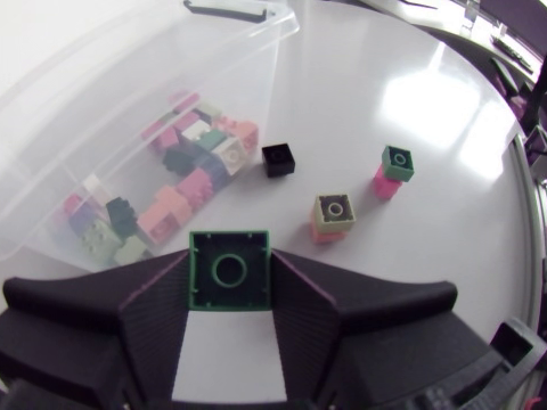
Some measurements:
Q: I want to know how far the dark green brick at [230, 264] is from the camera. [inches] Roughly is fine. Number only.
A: 4
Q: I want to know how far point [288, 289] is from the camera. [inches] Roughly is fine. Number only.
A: 3
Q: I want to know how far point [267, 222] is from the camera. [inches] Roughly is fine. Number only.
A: 11
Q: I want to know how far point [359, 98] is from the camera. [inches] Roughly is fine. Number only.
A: 15
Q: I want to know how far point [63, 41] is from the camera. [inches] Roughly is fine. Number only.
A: 12
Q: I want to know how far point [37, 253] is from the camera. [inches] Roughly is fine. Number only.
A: 9
